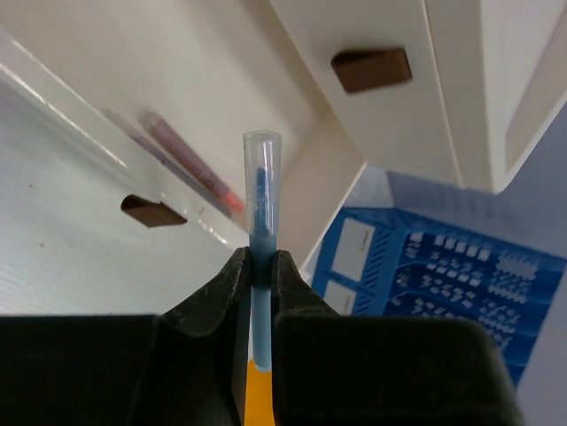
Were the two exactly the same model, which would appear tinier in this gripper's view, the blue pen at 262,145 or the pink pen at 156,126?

the pink pen

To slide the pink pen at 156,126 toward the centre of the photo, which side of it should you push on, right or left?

left

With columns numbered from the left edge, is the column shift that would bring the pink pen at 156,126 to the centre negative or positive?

positive

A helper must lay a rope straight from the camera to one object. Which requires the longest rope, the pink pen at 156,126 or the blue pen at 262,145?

the pink pen

